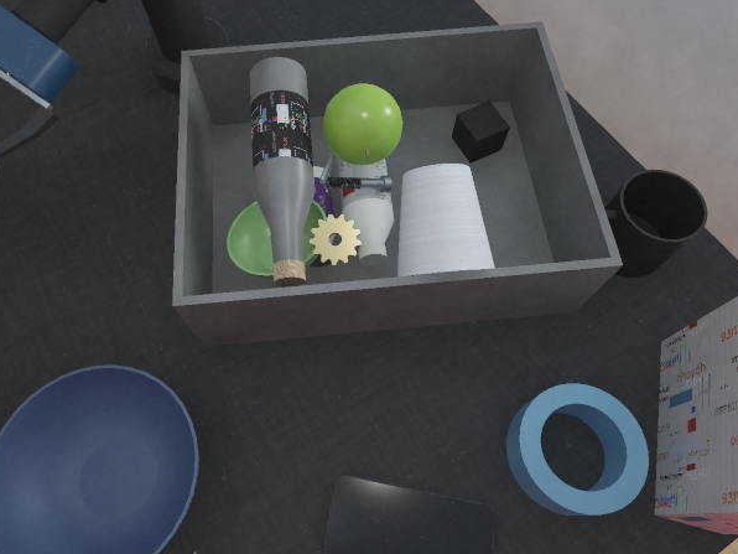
Looking through the camera, the gear located at column 334, row 250 is about 53.9 cm away.
Subtracting the depth of the spot at pixel column 452, row 307 from that of the block located at column 479, row 131 gives 9.1 cm.
The actual distance between the spot at pixel column 736, row 498 and the bowl located at column 89, row 477 is close to 55.1 cm.
From the viewpoint of this photo, the bowl located at column 89, row 477 is 53.1 cm away.
